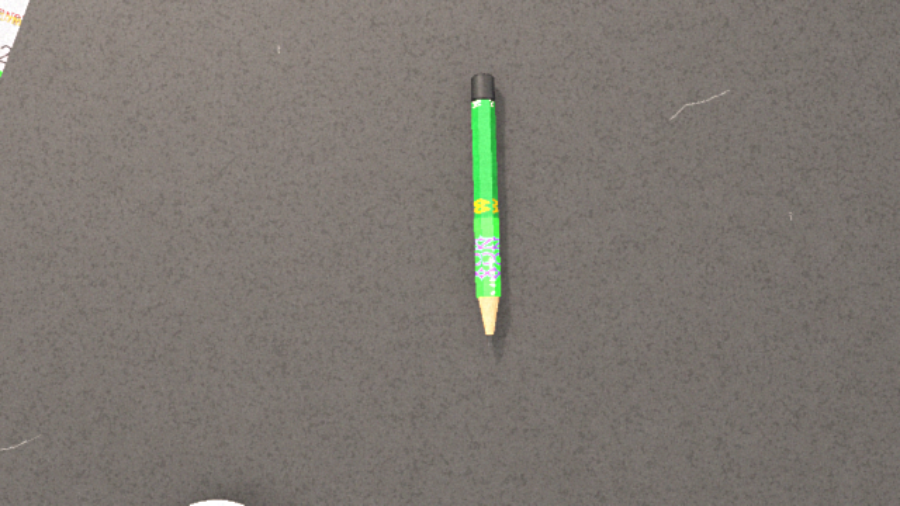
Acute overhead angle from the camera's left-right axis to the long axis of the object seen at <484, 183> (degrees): 89
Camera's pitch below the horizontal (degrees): 86
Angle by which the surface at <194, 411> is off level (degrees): 0
